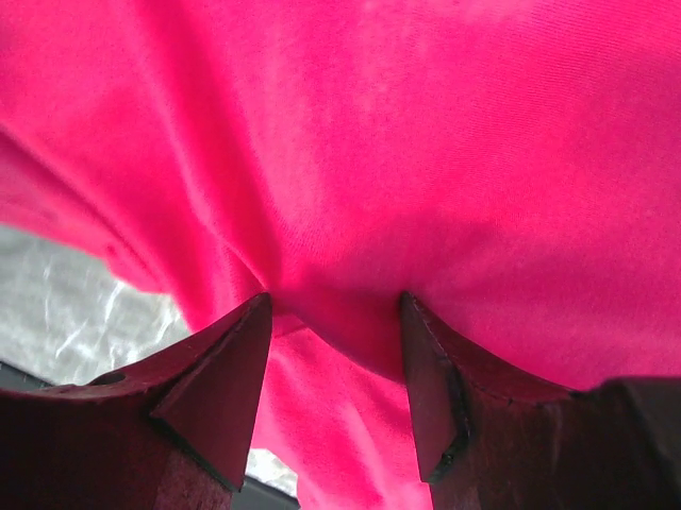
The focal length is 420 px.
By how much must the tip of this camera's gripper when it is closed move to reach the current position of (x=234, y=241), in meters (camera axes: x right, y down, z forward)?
(-0.036, -0.023, 0.001)

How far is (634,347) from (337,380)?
0.346 ft

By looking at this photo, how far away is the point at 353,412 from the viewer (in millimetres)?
177

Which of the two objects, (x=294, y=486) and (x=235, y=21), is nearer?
(x=235, y=21)

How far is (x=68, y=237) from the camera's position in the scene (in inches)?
7.37

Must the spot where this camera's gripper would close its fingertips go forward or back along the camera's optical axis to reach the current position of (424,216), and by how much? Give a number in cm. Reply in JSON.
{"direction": "back", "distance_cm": 1.9}

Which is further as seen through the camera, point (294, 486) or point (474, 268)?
point (294, 486)

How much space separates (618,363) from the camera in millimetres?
129

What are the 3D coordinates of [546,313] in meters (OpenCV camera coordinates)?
(0.061, 0.019, 0.128)

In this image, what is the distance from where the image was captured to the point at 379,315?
151 millimetres

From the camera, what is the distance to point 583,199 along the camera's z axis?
0.114 meters

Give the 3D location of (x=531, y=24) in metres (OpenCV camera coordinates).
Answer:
(0.045, -0.056, 0.102)

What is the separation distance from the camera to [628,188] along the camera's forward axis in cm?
11.0

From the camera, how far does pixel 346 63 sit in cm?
11.8

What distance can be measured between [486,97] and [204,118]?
8.9 centimetres

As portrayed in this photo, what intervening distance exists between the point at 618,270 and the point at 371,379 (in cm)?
9.3

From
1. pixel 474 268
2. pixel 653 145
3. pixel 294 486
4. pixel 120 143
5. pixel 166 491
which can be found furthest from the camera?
pixel 294 486

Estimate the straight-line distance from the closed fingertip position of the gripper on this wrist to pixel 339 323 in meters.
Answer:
0.008

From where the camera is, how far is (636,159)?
107mm

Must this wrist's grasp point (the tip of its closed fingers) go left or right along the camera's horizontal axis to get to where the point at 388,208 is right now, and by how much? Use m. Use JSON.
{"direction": "right", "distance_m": 0.018}

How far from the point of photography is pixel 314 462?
192mm

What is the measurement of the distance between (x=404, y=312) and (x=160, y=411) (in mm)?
84

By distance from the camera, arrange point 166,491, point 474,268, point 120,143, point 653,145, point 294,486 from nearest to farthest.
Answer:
point 166,491 → point 653,145 → point 474,268 → point 120,143 → point 294,486

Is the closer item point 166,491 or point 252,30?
point 166,491

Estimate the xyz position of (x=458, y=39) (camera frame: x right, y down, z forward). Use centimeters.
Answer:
(2.8, -5.5, 10.8)

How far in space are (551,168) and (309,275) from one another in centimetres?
8.5

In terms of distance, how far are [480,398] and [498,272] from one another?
2.89 inches
